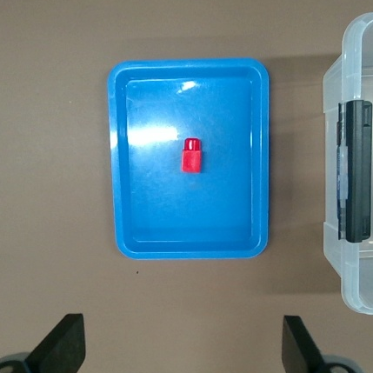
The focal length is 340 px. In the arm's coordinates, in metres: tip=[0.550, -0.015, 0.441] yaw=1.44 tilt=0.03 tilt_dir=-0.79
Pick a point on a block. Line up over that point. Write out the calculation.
Block: at (191, 157)
Going straight down, the gripper lands at: (202, 215)
Error right in the picture ~ -0.016 m
Error up in the picture ~ 0.104 m
Picture right, in the arm's axes = (cos(yaw), sin(yaw)) = (cos(1.44), sin(1.44)) = (0.130, 0.991)
Picture up, in the arm's axes = (-sin(yaw), cos(yaw)) = (-0.991, 0.130)
Move = error right * picture right + error up * picture up = -0.016 * (0.130, 0.991) + 0.104 * (-0.991, 0.130) = (-0.105, -0.002) m
Goal = tip + move = (0.550, -0.015) + (-0.105, -0.002) = (0.445, -0.017) m
Distance to move = sqrt((-0.105)**2 + (-0.002)**2) = 0.105 m
Lined up to begin with (within 0.02 m)? 0.105 >= 0.02, so no
